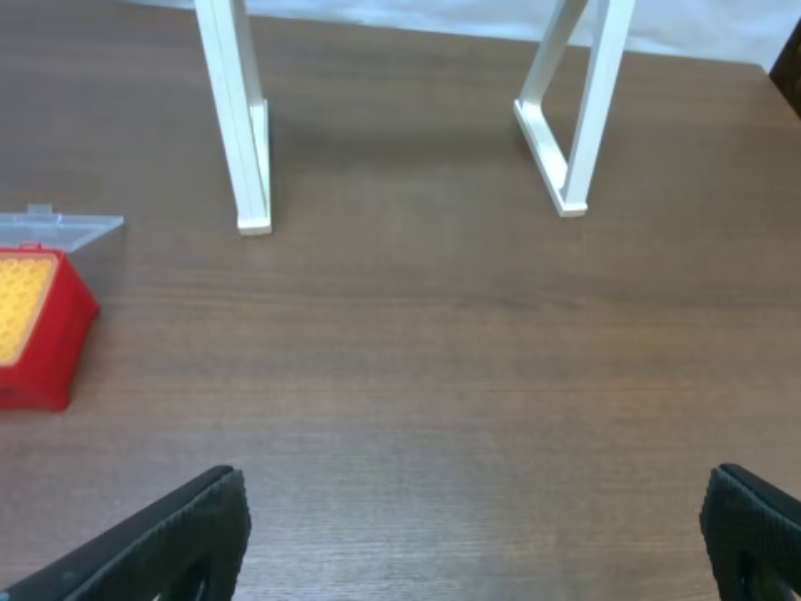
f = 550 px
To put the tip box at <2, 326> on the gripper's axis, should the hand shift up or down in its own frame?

To aim directly at the tip box at <2, 326>, the end effector must shift, in its own frame, down.

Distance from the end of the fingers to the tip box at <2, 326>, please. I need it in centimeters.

The gap between the jaw tips and the tip box at <2, 326> is about 33.9cm.

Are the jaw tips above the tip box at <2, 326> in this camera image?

No.

